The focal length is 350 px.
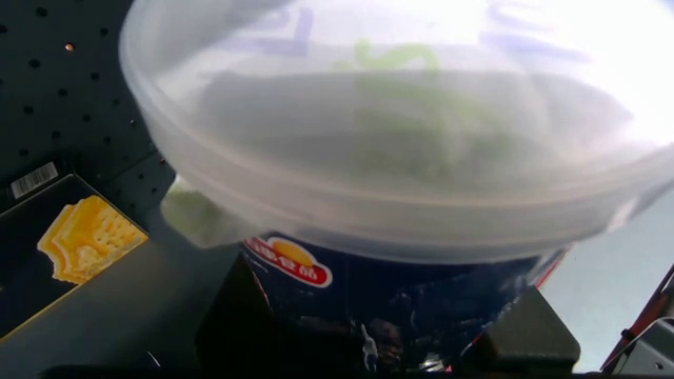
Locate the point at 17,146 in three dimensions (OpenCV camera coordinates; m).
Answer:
(-0.222, -0.032, 0.243)

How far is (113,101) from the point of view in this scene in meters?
0.270

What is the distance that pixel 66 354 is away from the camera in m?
0.272

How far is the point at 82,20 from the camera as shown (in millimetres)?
229

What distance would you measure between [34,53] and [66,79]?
0.074 feet

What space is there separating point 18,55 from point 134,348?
21.9cm

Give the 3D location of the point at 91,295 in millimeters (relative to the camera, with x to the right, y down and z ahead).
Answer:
(-209, 89, 298)

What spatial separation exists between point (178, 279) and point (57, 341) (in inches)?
3.98

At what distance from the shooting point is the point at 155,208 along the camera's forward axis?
1.140ft

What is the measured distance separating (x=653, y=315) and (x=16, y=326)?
1.897ft

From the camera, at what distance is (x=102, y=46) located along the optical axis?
24.5 cm

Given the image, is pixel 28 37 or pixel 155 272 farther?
pixel 155 272

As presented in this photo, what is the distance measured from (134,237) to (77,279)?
55 millimetres

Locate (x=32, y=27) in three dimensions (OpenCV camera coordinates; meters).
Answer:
(-0.186, -0.102, 0.214)

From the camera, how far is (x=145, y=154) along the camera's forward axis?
314 millimetres

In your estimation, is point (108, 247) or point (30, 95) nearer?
point (30, 95)

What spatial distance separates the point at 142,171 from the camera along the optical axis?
31.9 centimetres

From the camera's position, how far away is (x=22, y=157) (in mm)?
248

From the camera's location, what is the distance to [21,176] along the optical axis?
0.251 metres

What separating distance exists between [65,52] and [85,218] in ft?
0.394

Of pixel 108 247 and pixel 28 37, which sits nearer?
pixel 28 37
